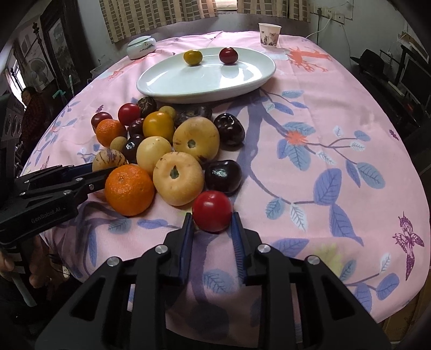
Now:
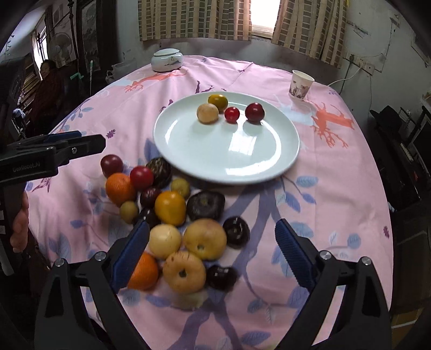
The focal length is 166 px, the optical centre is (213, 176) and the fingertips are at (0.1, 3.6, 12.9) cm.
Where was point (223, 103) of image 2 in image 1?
[198, 55]
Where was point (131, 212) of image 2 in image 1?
[120, 142]
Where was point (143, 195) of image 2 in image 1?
[131, 126]
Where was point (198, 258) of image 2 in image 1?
[190, 155]
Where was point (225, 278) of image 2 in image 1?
[226, 173]
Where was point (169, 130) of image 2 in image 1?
[151, 80]
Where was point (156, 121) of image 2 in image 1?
[139, 79]
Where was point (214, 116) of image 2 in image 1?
[190, 62]
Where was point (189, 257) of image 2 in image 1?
[179, 153]
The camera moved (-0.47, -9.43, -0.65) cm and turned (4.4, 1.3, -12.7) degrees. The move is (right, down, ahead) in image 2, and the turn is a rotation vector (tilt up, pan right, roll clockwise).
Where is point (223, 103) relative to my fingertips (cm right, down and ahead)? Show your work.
In image 1: (198, 55)
Lens distortion: too large to triangulate
Depth by eye ~ 31.7 cm
Right of the camera ~ 2.1 cm
Down from the camera ~ -14.9 cm
Offset = (right, down, depth) - fingertips = (2.1, -14.9, 31.7) - (0.1, 3.6, 12.9) = (2.0, -18.5, 18.8) cm
Would the fingertips close on that exact spot? no
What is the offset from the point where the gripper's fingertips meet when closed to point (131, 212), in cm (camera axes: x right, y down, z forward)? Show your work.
In image 1: (120, 142)
Lens distortion: too large to triangulate
Depth by eye ~ 18.4 cm
Right of the camera ~ -10.1 cm
Down from the camera ~ 4.5 cm
Offset = (right, down, depth) - fingertips = (-10.1, 4.5, 18.4) - (0.1, 3.6, 12.9) = (-10.2, 0.9, 5.5) cm
Would the fingertips close on that exact spot? no
